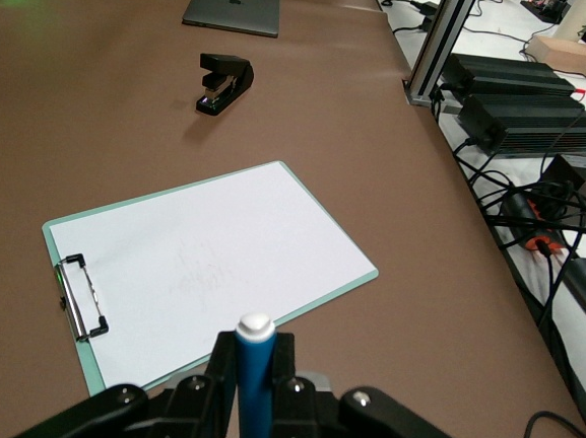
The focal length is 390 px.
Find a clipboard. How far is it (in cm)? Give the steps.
Location: (185, 259)
Edges: (81, 310), (345, 233)
Apparent size = sqrt((345 - 81)^2 + (310 - 233)^2) = 275 px
True size ≈ 29.9 cm
Depth = focal length * true size / apparent size = 390 * 29.9 / 275 = 42.4 cm
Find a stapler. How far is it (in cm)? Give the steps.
Location: (231, 77)
Edges: (223, 110), (227, 56)
Apparent size = sqrt((227 - 223)^2 + (110 - 56)^2) = 54 px
True size ≈ 8.3 cm
Depth = focal length * true size / apparent size = 390 * 8.3 / 54 = 59.9 cm
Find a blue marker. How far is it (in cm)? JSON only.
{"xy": [255, 330], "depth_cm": 14.3}
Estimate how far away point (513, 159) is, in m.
0.69
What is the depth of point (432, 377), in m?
0.37
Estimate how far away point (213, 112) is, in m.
0.62
